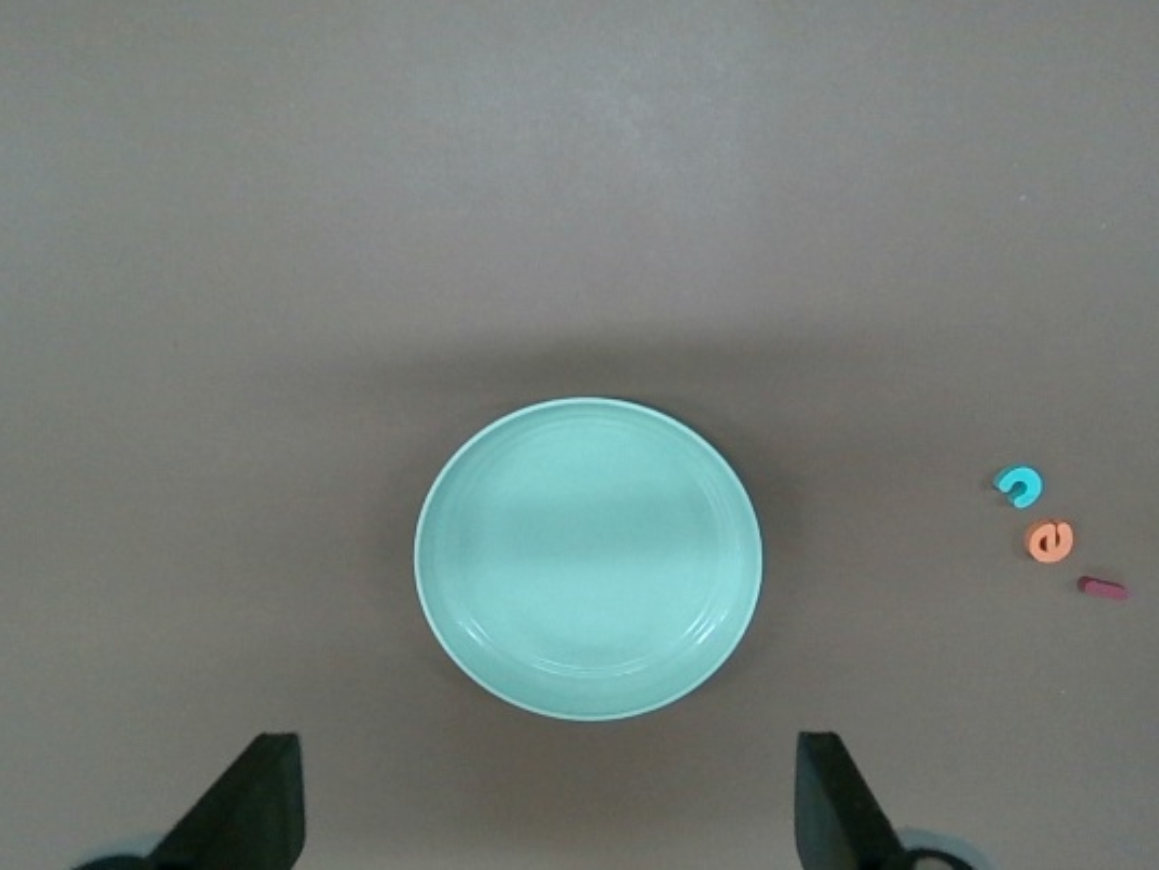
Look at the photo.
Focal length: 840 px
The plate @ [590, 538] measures 19.6 cm across.
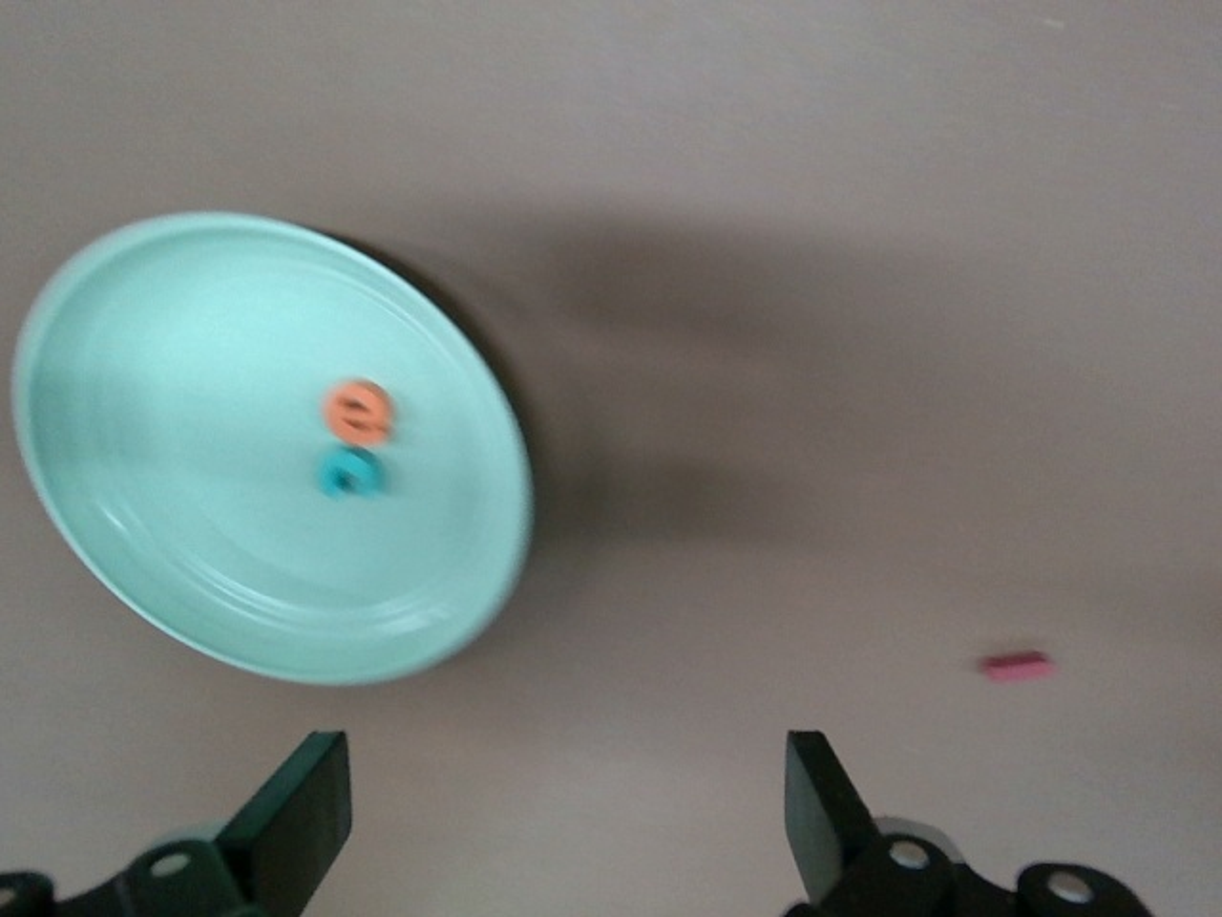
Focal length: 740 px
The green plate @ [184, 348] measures 19.8 cm across.
